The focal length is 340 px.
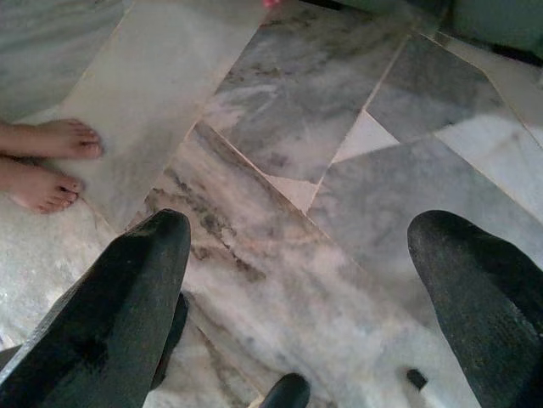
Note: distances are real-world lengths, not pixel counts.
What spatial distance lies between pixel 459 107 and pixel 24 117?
3.226ft

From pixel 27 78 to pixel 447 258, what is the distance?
1044mm

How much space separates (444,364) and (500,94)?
54.4 centimetres

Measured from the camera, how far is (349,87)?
2.417 feet

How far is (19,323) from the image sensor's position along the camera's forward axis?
28.28 inches

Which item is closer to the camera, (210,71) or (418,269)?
(418,269)

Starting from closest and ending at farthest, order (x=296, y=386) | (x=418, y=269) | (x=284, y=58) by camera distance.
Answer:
1. (x=418, y=269)
2. (x=296, y=386)
3. (x=284, y=58)

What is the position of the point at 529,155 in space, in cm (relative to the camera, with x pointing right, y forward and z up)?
(51.5, 68.1, 9.2)

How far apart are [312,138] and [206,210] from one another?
0.267 m

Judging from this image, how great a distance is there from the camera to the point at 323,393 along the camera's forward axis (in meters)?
0.637

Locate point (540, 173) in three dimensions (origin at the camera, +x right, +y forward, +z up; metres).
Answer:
(0.531, 0.673, 0.054)

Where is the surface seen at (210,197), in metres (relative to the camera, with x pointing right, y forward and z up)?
(-0.125, 0.722, 0.008)

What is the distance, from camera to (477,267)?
0.229ft

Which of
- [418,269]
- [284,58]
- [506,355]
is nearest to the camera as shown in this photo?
[506,355]

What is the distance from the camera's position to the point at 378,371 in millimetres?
633

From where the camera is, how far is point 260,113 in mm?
746

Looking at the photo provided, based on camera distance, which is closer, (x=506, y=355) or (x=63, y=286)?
(x=506, y=355)

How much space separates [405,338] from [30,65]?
1.052 meters

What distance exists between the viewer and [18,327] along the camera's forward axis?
0.717 meters

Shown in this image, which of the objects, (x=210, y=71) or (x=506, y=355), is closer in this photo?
(x=506, y=355)

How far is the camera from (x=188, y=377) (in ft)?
2.182

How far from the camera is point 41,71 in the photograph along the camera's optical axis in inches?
33.21

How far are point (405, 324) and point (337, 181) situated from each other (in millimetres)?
300
